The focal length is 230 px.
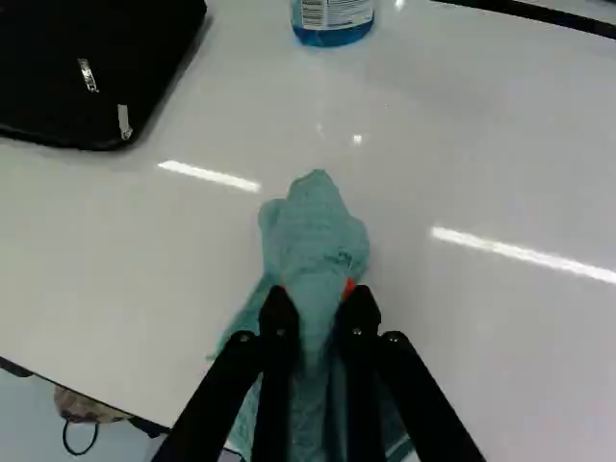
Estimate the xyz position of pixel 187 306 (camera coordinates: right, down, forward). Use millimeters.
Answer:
(-126, 65, 221)

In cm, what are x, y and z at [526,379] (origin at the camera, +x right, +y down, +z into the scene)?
(18.2, 12.2, 19.5)

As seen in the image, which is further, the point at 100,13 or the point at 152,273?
the point at 100,13

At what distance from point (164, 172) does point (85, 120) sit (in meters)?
0.10

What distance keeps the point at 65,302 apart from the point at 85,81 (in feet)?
0.80

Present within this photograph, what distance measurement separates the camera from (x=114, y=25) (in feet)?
0.89

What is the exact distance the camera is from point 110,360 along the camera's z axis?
0.684 ft

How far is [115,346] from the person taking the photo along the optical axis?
0.695 ft

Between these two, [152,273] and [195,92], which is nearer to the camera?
[152,273]

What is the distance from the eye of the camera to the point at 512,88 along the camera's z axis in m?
0.29

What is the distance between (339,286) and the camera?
5.62 inches

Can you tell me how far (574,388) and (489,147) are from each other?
249mm

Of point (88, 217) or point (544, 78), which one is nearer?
point (88, 217)

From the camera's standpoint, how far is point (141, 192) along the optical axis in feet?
0.85

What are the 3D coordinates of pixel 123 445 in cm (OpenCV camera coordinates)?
(-69.5, 74.0, 78.9)

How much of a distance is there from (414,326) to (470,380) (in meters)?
0.06

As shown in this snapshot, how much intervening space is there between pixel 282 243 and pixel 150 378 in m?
0.18

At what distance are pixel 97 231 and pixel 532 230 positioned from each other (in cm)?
46.2

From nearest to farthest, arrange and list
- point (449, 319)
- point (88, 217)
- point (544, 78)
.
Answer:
point (449, 319) → point (88, 217) → point (544, 78)

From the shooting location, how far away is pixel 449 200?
0.24 m

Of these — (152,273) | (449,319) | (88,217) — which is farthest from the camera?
(88,217)

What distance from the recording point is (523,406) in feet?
0.62

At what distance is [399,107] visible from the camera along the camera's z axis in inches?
11.10
